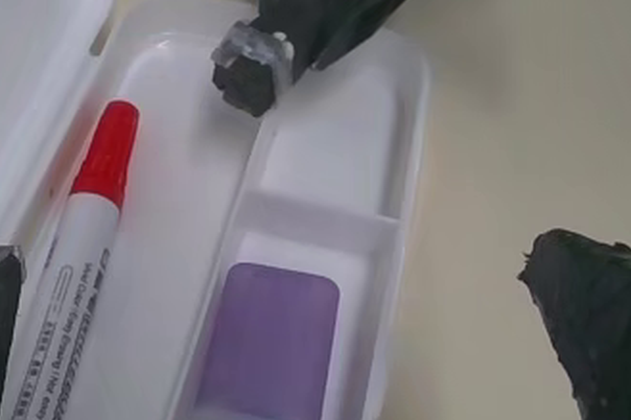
Q: What's the camera depth reading for the lid at x=273, y=326? Measure in m. Reply in plain English.
A: About 0.164 m from the camera.
Q: How wide should I open the fingers to get around the lid at x=273, y=326? Measure in m. Reply in plain English.
A: About 0.026 m, judging by the image.
